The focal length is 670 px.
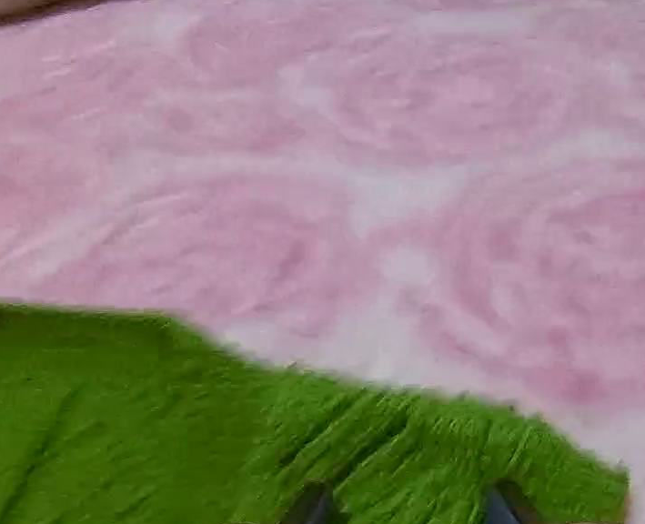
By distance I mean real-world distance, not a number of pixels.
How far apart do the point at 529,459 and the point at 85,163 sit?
0.812 feet

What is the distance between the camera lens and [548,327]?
0.617 feet

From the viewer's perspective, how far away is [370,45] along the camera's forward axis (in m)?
0.337

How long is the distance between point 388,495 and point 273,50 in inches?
10.61

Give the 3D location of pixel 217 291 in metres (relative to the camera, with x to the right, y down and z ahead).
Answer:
(-0.035, 0.010, 0.227)

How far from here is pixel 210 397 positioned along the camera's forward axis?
168mm

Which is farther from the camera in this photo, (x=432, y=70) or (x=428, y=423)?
(x=432, y=70)

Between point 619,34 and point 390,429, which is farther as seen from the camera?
point 619,34

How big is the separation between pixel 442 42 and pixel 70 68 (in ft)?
0.736

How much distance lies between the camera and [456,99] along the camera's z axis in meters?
0.286

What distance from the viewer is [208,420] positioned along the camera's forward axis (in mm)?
163

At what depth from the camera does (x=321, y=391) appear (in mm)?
158

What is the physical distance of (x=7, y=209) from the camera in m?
0.292

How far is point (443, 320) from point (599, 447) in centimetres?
6.1

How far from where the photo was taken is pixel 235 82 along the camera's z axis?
332 mm

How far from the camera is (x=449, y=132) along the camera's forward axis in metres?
0.269

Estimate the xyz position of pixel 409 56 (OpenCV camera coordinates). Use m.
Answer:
(0.041, -0.101, 0.321)

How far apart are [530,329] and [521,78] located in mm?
148

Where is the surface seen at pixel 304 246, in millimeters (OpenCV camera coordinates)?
(-6, -5, 234)

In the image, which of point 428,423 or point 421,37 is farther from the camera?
point 421,37

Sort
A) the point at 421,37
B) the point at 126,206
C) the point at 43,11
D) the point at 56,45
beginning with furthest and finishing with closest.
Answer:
the point at 43,11 > the point at 56,45 > the point at 421,37 > the point at 126,206

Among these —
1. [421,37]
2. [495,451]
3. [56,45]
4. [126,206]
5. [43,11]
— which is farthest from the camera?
[43,11]

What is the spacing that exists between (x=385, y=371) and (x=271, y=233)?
7.6cm
